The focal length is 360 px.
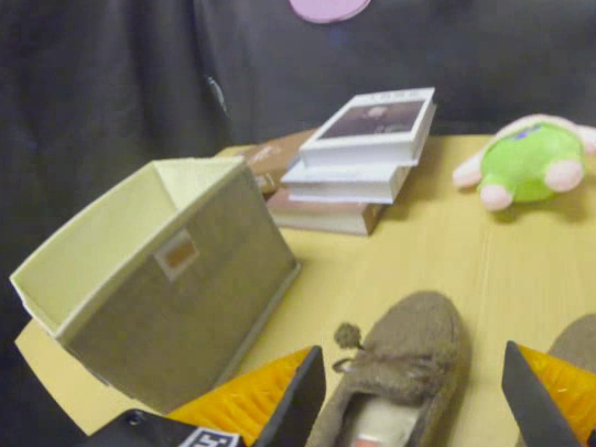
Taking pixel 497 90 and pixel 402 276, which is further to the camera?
pixel 497 90

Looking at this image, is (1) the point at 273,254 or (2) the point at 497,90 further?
(2) the point at 497,90

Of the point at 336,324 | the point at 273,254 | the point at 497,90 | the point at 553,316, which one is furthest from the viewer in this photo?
the point at 497,90

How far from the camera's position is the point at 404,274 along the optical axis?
0.386m

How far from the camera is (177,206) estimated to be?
503 mm

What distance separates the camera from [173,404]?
0.292 meters

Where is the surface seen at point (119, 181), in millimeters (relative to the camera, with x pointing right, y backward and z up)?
(-514, -922, 124)

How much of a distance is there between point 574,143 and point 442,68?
1.655ft

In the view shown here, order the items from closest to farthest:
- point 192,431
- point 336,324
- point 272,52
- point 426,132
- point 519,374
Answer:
point 192,431
point 519,374
point 336,324
point 426,132
point 272,52

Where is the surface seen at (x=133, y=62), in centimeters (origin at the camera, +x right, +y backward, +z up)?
(-52.2, -87.3, 50.1)

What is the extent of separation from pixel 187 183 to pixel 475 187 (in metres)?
0.397

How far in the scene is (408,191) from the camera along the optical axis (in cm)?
52.6

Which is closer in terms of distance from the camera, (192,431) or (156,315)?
(192,431)

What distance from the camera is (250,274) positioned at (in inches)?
15.36

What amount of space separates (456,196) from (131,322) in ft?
1.440

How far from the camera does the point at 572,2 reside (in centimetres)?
43.5

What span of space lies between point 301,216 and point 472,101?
54.6 cm

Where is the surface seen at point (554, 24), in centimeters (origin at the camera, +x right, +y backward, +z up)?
(48.2, -49.2, 48.3)

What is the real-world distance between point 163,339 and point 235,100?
1.004 metres

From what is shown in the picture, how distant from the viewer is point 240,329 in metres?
0.376

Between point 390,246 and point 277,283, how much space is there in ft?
0.491

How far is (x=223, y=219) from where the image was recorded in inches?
13.71

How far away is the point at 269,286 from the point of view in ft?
1.384
